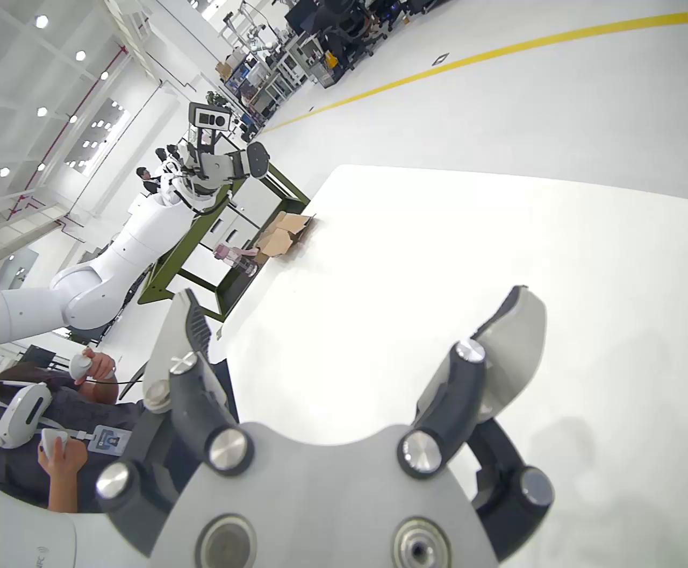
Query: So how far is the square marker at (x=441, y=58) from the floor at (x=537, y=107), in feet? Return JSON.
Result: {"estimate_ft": 4.1}
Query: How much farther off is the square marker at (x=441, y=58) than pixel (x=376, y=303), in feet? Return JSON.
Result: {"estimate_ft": 5.2}
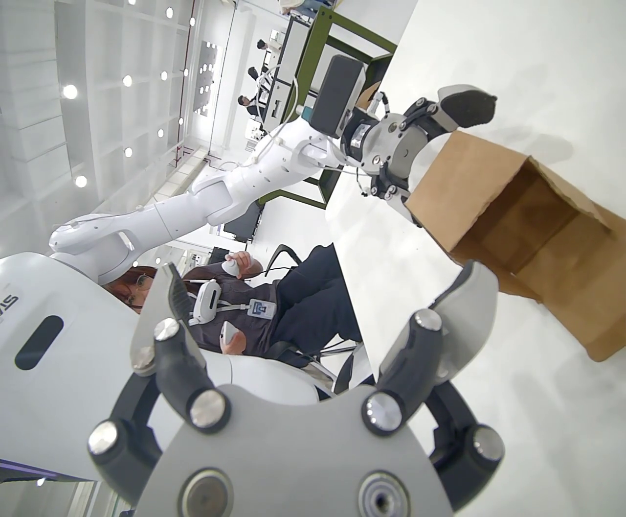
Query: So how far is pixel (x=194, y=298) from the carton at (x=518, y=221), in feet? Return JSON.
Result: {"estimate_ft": 3.0}
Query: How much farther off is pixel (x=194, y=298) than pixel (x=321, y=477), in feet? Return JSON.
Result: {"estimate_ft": 2.6}
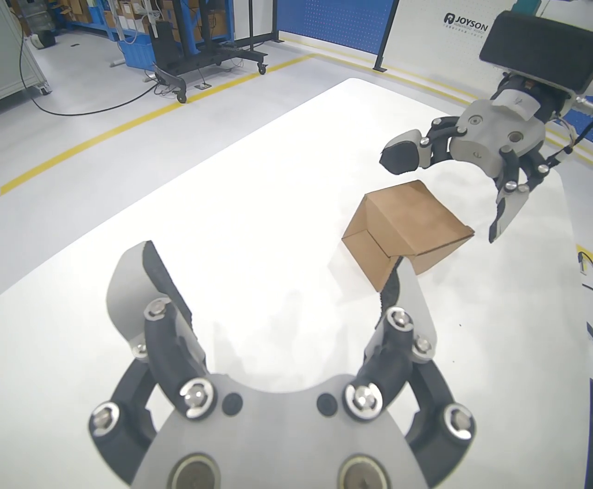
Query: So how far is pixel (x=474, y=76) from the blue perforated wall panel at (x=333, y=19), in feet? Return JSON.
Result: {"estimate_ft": 5.5}
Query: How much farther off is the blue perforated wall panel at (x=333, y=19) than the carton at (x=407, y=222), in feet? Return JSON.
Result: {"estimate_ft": 7.3}
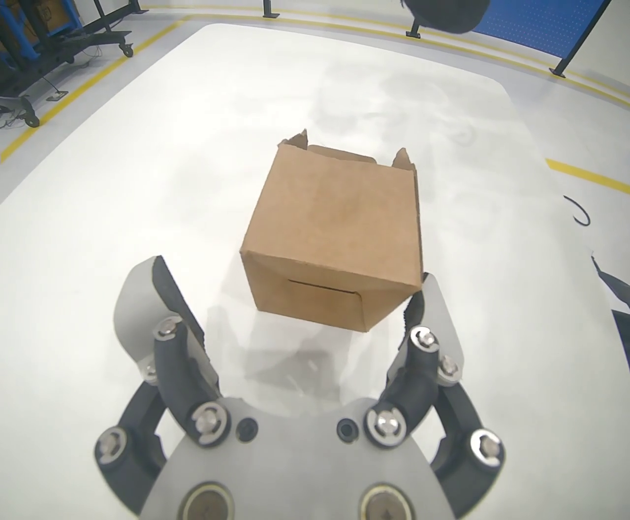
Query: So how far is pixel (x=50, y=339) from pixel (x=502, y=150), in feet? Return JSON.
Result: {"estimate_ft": 1.7}
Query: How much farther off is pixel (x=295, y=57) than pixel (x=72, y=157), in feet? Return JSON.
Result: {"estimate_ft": 0.5}
